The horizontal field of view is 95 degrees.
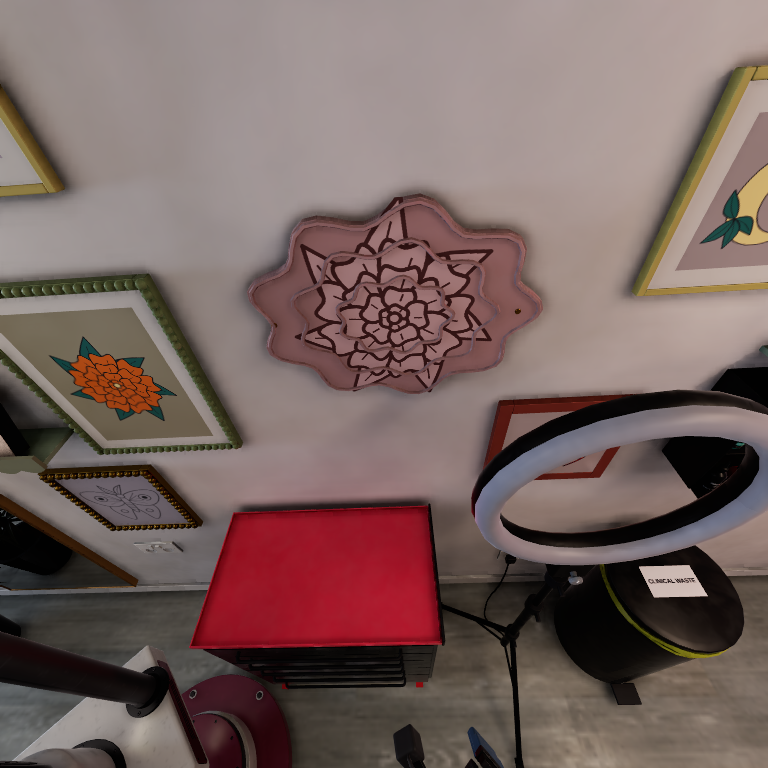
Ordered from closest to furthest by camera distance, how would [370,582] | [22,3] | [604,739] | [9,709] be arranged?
1. [22,3]
2. [370,582]
3. [604,739]
4. [9,709]

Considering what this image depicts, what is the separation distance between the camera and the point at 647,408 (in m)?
0.410

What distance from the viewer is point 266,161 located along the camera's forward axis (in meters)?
0.454

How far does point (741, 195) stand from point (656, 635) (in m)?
1.040

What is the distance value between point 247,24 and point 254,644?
110.9cm

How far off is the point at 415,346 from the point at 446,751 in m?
1.438

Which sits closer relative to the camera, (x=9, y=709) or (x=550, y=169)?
(x=550, y=169)

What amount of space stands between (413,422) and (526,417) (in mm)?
254

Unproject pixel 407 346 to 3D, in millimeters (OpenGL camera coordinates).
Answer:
(43, 69, -638)

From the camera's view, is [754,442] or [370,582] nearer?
[754,442]

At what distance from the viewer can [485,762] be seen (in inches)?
15.26

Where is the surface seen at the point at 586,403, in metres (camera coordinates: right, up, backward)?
(0.436, -0.042, -0.745)

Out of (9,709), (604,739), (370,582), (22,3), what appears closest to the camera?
(22,3)

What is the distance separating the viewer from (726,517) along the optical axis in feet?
1.852

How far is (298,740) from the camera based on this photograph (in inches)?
48.09

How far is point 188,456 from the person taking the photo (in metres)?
0.901

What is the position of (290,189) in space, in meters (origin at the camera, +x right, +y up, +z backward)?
(-0.129, 0.268, -0.476)

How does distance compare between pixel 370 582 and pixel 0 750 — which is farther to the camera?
pixel 0 750

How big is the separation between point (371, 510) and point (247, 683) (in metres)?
0.928

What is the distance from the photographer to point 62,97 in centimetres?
40.8

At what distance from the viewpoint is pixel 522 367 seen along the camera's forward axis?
2.291ft

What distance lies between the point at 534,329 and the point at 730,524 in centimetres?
44.4

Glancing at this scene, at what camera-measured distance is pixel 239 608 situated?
876mm
